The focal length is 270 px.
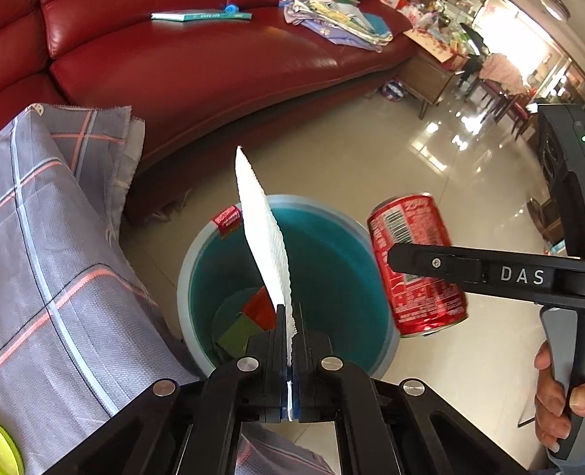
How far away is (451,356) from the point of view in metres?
0.720

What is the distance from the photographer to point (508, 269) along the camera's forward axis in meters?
0.081

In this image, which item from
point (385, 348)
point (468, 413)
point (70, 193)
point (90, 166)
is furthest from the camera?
point (468, 413)

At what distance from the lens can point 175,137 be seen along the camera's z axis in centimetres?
41.7

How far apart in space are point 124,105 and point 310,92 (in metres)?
0.546

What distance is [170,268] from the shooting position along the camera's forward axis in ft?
2.087

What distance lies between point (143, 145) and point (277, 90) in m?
0.351

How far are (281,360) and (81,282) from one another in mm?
159

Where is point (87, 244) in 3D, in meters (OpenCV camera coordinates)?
(-0.161, 0.004, 0.163)

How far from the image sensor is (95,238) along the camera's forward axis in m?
0.178

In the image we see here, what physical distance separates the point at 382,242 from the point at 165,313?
57.9 cm

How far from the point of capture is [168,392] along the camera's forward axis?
0.061 meters

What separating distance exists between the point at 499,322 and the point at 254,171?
1.194 m

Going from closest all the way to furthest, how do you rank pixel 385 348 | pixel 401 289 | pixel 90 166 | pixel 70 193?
pixel 401 289 → pixel 70 193 → pixel 385 348 → pixel 90 166

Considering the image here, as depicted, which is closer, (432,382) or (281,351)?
(281,351)

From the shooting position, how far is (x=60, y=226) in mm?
156

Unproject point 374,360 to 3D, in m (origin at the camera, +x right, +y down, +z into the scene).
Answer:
(0.086, 0.126, 0.245)

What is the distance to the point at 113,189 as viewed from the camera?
0.342 metres

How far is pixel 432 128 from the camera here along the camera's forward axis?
1.532 meters

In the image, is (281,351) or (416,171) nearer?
(281,351)

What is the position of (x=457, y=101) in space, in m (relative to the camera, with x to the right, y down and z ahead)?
(1.874, -1.553, 2.276)

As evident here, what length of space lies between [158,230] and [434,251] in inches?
27.92
